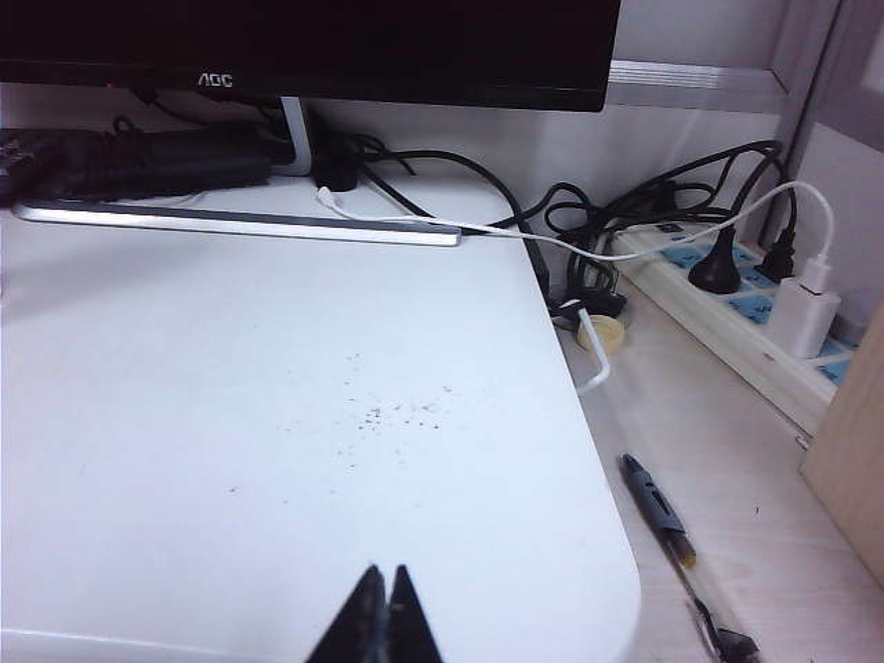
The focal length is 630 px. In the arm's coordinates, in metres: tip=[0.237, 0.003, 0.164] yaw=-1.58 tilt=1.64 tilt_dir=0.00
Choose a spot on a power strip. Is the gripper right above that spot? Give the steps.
Power strip: at (753, 296)
Spot straight below the gripper: below the image
Offset right in the image ≈ 0.225 m
Offset up in the image ≈ 0.351 m
Image right, in the arm's axes = (cos(yaw), sin(yaw)) = (cos(-1.58), sin(-1.58)) = (-0.009, -1.000)
Image up, in the arm's axes = (-sin(yaw), cos(yaw)) = (1.000, -0.009)
Move = offset right × image right + offset up × image up = 0.225 × (-0.009, -1.000) + 0.351 × (1.000, -0.009) = (0.349, -0.228) m
Target = tip + move = (0.237, 0.003) + (0.349, -0.228) = (0.586, -0.225) m
Distance to move = √(0.349² + (-0.228)²) = 0.417 m
Lined up (within 0.02 m)? 0.417 ≥ 0.02, so no
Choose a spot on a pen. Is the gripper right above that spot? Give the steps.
Pen: at (659, 508)
Spot straight below the gripper: below the image
Offset right in the image ≈ 0.114 m
Offset up in the image ≈ 0.166 m
Image right, in the arm's axes = (cos(yaw), sin(yaw)) = (cos(-1.58), sin(-1.58)) = (-0.009, -1.000)
Image up, in the arm's axes = (-sin(yaw), cos(yaw)) = (1.000, -0.009)
Move = offset right × image right + offset up × image up = 0.114 × (-0.009, -1.000) + 0.166 × (1.000, -0.009) = (0.165, -0.115) m
Target = tip + move = (0.237, 0.003) + (0.165, -0.115) = (0.402, -0.112) m
Distance to move = √(0.165² + (-0.115)²) = 0.201 m
Lined up (within 0.02 m)? 0.201 ≥ 0.02, so no
